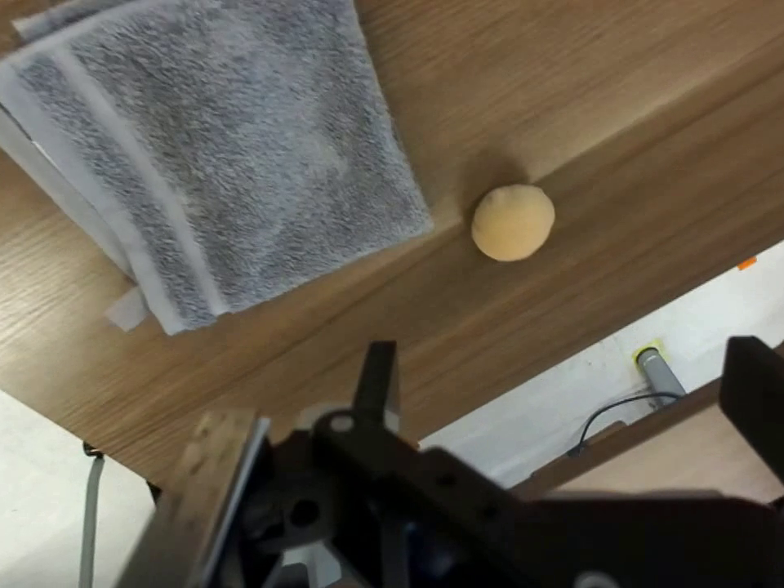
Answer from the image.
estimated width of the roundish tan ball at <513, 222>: 2.0 in.
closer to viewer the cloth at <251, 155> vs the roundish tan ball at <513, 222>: The cloth.
